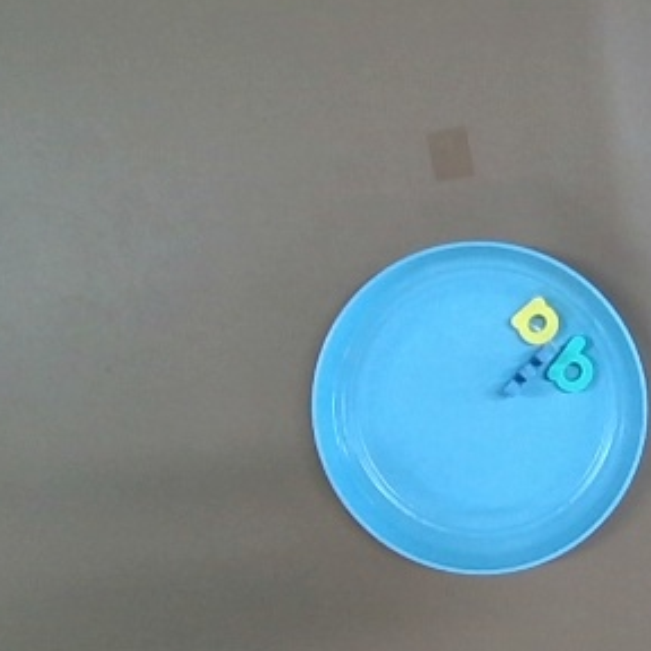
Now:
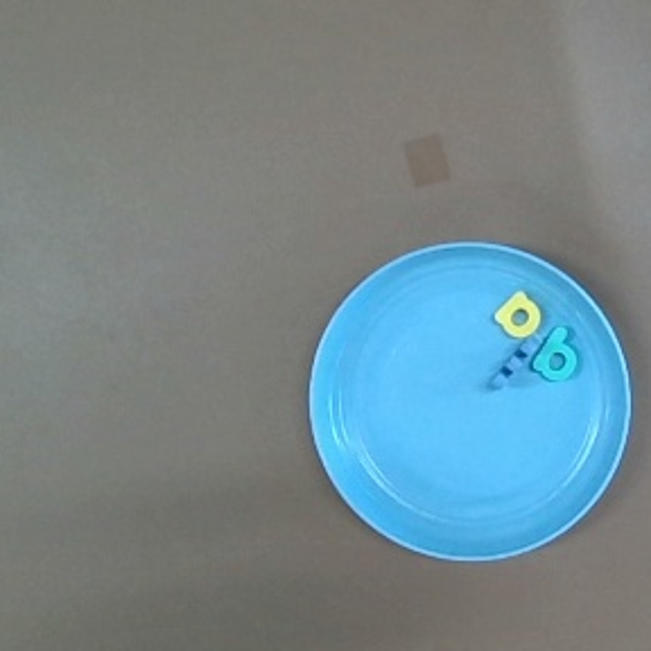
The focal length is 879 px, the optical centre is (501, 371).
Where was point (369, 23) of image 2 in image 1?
[399, 6]
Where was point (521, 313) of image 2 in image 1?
[538, 318]
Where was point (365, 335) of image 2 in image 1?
[374, 332]
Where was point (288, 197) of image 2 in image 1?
[302, 182]
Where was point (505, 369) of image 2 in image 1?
[518, 376]
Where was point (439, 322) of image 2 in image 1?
[452, 322]
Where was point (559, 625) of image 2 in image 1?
[556, 645]
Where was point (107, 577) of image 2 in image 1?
[88, 566]
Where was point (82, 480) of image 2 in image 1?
[68, 464]
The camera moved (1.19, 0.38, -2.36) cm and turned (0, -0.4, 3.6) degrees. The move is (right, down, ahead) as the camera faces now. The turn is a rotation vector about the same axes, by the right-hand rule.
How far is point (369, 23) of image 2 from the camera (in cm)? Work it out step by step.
Match in image 1: (399, 6)
Lens distortion: small
Corrected for the turn = (399, 6) rotated by (0, 0.4, -3.6) degrees = (383, 13)
Disparity in x = 383 - 369 = 14 px
Pixels from centre = 383 - 501 = -118 px
Depth = (focal length * move right - pixels from centre * move ahead) / disparity = (879 * 1.19 - (-118) * (-2.36)) / 14 = (1046.01 - 278.48) / 14 = 767.53 / 14 = 54.8 cm
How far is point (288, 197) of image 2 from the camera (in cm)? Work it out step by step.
Match in image 1: (302, 182)
Lens distortion: small
Corrected for the turn = (302, 182) rotated by (0, 0.4, -3.6) degrees = (297, 195)
Disparity in x = 297 - 288 = 9 px, too small to triangulate
Estimated depth: about 55.5 cm
